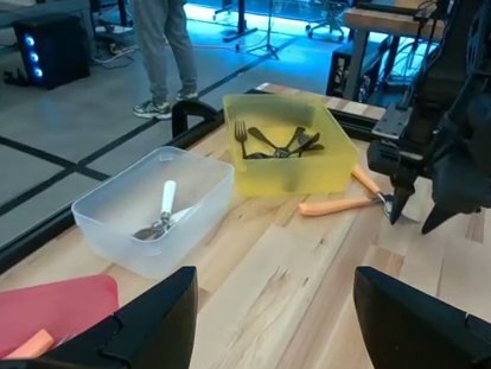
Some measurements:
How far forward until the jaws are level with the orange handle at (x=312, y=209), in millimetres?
415 mm
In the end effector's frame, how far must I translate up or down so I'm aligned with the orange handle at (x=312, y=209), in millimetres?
down 118 mm
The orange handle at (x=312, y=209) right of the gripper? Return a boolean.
true
